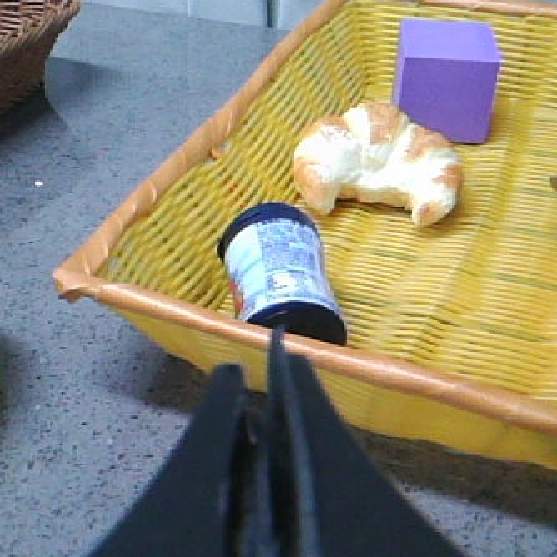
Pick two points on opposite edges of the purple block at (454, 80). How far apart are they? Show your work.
Physical span ≈ 6.3 cm
Opposite edges: (395, 76), (497, 84)
Span in the image = √((497 - 395)² + (84 - 76)²) = 102 px
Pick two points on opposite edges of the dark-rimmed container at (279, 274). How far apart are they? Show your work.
Physical span ≈ 4.1 cm
Opposite edges: (233, 294), (324, 267)
Span in the image = √((324 - 233)² + (294 - 267)²) = 95 px
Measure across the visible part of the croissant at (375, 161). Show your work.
Physical span ≈ 9.4 cm
Opposite edges: (294, 150), (461, 174)
Span in the image = √((461 - 294)² + (174 - 150)²) = 169 px
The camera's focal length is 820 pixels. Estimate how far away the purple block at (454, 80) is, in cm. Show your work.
Distance = focal length × physical span / span in the image = 820 × 6.3 / 102 = 50.6 cm
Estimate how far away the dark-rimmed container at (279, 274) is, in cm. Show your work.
Distance = focal length × physical span / span in the image = 820 × 4.1 / 95 = 35.4 cm
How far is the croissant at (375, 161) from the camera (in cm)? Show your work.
Distance = focal length × physical span / span in the image = 820 × 9.4 / 169 = 45.6 cm
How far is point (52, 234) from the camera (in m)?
0.470
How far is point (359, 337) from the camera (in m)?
0.383
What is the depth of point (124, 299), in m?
0.317
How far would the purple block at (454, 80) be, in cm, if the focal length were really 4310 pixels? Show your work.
Distance = focal length × physical span / span in the image = 4310 × 6.3 / 102 = 266.2 cm
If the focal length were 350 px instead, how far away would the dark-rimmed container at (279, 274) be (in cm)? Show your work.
Distance = focal length × physical span / span in the image = 350 × 4.1 / 95 = 15.1 cm
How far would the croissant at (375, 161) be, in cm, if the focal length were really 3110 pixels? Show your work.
Distance = focal length × physical span / span in the image = 3110 × 9.4 / 169 = 173.0 cm
